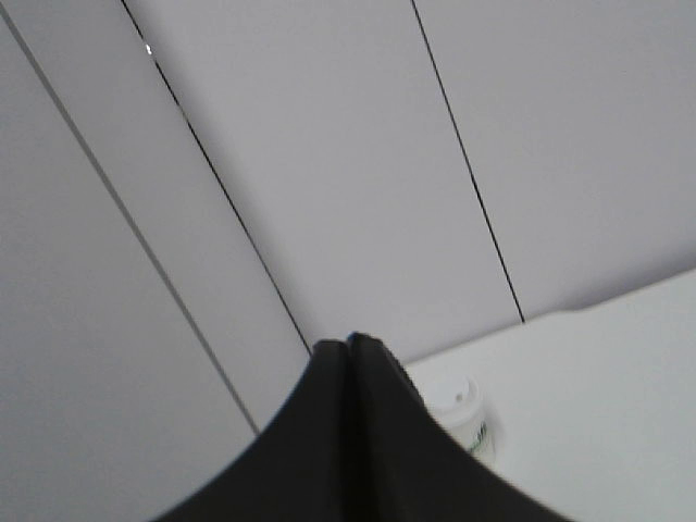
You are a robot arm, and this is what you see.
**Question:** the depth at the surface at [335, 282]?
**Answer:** 1.018 m

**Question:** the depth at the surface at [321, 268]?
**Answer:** 1.006 m

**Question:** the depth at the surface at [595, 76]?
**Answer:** 0.864 m

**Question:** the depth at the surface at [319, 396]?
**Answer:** 0.091 m

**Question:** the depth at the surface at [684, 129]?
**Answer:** 0.908 m

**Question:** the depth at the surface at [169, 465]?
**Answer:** 0.588 m

